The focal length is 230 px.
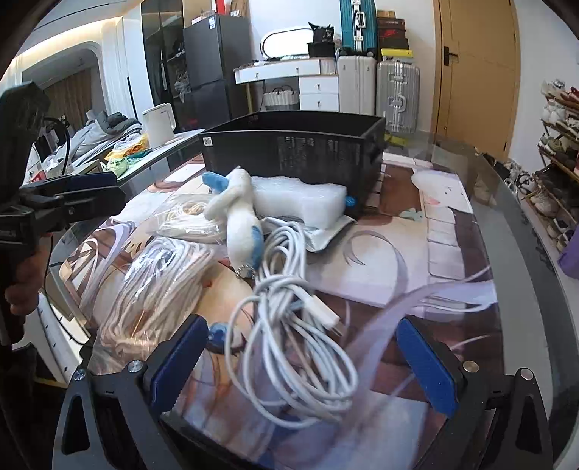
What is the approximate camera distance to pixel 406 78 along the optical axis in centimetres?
130.8

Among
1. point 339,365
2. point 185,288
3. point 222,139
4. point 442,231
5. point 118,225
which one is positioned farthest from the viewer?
point 118,225

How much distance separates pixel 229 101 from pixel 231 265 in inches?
94.12

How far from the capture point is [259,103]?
226.3cm

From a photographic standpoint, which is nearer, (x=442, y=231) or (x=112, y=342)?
(x=112, y=342)

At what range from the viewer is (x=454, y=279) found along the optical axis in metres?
0.14

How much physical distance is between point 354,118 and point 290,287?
0.22 metres

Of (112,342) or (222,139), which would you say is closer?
(112,342)

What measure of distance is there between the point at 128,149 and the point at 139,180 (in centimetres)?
97.8

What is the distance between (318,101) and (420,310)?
2.05m

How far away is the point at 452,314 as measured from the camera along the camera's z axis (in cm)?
11.4

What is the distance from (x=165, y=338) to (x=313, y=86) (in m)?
2.09

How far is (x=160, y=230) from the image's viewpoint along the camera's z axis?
0.603ft

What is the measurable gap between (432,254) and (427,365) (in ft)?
0.38

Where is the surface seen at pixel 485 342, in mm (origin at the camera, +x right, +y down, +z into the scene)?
(121, 64, 93)

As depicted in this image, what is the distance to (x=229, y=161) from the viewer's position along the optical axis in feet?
0.74

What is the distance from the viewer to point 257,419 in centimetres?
8.4

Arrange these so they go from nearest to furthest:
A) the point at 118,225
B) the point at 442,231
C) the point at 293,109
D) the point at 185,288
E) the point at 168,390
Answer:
the point at 168,390 < the point at 185,288 < the point at 442,231 < the point at 118,225 < the point at 293,109

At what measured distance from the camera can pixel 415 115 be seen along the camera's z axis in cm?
147.3

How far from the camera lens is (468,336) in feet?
0.33

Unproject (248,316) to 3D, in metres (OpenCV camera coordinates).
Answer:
(-0.025, 0.048, 0.132)

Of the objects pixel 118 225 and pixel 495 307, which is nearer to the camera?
pixel 495 307

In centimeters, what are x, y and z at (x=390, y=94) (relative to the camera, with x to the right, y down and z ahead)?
(76.7, -112.4, 145.6)
